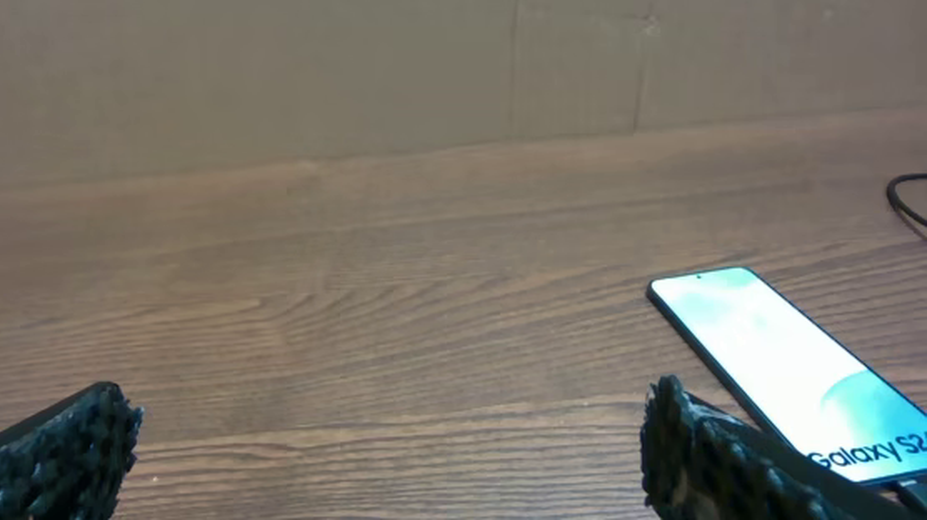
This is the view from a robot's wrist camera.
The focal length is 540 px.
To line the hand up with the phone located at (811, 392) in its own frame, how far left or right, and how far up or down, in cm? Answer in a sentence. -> In the tool frame, pointing the fingers straight at the phone located at (811, 392) calls for a shift of 22.1 centimetres right and 13.5 centimetres down.
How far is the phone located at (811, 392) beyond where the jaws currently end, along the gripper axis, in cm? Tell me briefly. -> 14.5 centimetres ahead.
